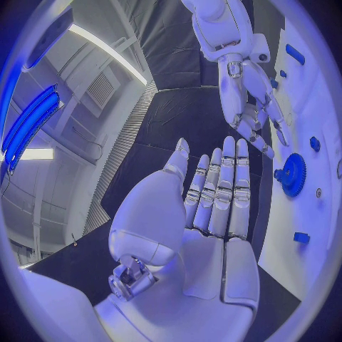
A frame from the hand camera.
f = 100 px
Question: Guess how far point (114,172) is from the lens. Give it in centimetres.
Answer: 115.3 centimetres.

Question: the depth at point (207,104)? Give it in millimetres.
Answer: 883 millimetres.

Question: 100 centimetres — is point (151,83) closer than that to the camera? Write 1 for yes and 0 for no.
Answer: 0

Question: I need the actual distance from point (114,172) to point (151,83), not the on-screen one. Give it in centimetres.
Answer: 170.3 centimetres.

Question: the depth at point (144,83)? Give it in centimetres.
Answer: 170.5 centimetres.

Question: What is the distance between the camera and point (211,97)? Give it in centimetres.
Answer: 90.3 centimetres.

